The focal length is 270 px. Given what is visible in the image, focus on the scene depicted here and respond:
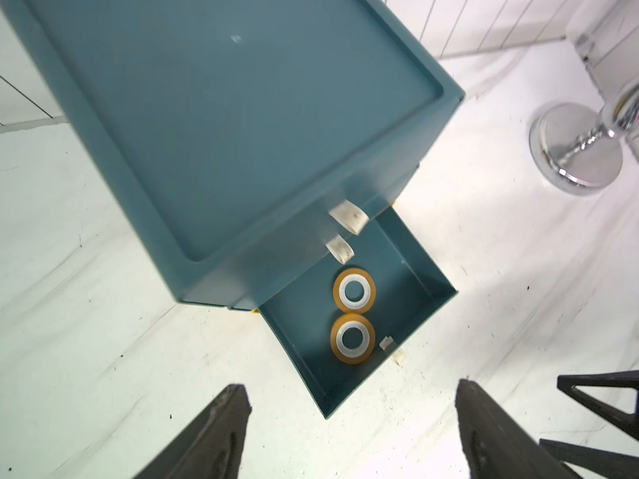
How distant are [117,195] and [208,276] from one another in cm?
5.4

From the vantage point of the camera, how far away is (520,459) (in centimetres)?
5.7

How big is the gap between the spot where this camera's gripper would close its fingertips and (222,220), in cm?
8.4

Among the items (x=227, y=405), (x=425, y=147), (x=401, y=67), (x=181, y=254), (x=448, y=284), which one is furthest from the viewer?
(x=448, y=284)

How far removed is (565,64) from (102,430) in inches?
32.88

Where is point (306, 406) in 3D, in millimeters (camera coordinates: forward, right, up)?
(308, -14, -179)

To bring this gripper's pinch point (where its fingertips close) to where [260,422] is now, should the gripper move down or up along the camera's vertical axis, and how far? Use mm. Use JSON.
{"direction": "down", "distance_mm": 140}

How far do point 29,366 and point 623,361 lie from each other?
0.720 m

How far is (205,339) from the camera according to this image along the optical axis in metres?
0.322

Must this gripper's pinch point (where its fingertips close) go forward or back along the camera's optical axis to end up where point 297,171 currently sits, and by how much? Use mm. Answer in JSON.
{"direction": "forward", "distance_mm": 40}

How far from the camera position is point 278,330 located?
0.321 m

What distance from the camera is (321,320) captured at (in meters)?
0.330

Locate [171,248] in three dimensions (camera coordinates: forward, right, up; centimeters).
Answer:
(12.2, -6.3, -0.4)

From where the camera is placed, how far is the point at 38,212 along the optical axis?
1.154ft

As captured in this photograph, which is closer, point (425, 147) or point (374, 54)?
point (374, 54)

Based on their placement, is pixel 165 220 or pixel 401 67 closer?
pixel 165 220

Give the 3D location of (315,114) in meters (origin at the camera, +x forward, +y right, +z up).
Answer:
(0.143, -0.001, 0.062)

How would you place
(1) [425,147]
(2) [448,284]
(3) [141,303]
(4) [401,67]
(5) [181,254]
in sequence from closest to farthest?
(5) [181,254]
(4) [401,67]
(1) [425,147]
(2) [448,284]
(3) [141,303]

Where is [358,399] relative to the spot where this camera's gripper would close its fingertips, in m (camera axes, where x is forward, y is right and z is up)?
(0.217, 0.039, -0.125)

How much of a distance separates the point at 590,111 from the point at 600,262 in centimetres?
23.4

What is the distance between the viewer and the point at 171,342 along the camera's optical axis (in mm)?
320

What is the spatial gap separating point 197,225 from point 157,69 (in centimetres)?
8.4

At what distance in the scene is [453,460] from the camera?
29.8 cm

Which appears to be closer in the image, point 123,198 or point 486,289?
point 123,198

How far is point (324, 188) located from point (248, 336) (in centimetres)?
24.8

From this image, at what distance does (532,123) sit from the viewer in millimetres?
410

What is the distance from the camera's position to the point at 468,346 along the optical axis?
32.9 centimetres
